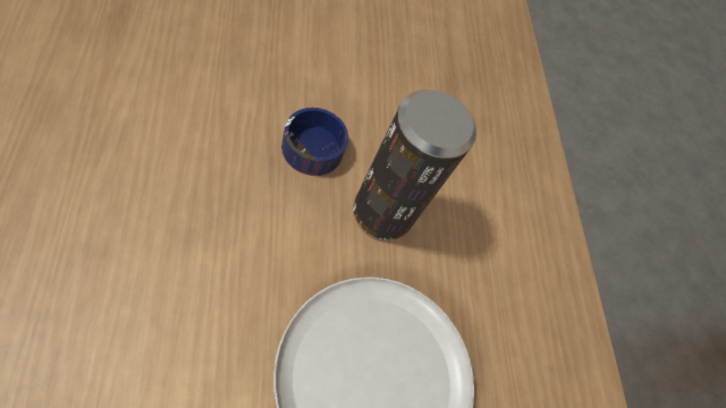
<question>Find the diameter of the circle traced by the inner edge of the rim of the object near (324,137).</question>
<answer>4.8 cm.</answer>
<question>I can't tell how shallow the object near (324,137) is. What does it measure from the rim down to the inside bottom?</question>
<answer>2.1 cm.</answer>
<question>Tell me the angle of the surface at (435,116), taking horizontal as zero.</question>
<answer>0°.</answer>
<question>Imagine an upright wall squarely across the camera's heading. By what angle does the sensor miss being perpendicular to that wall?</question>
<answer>31°.</answer>
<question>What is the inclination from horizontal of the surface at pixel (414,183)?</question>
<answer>90°.</answer>
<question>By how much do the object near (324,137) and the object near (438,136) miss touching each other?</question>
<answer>3.0 cm.</answer>
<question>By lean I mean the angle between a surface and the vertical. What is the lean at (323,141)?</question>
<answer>90°.</answer>
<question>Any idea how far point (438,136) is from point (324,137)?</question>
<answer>16.3 cm.</answer>
